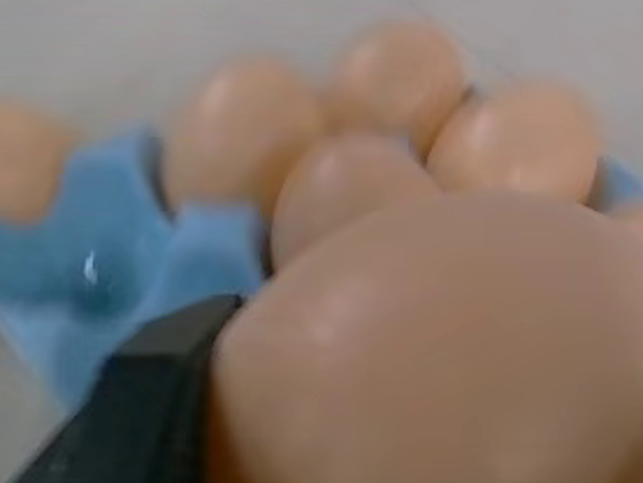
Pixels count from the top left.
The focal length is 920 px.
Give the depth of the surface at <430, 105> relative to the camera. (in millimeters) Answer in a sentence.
The range from the camera to the surface at <430, 105> is 245 mm.
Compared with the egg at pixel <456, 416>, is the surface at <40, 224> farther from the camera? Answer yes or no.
Yes.
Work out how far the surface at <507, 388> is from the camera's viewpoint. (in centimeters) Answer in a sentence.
Along the camera's viewing axis, the surface at <507, 388> is 7.4 cm out.
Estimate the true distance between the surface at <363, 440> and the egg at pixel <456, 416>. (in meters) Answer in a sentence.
From the surface at <363, 440> to the egg at pixel <456, 416> it is 0.008 m.
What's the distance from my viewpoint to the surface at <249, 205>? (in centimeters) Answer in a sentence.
Looking through the camera, the surface at <249, 205> is about 21.6 cm away.
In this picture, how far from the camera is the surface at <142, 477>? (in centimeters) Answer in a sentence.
Measured from the camera, the surface at <142, 477> is 6.7 cm away.
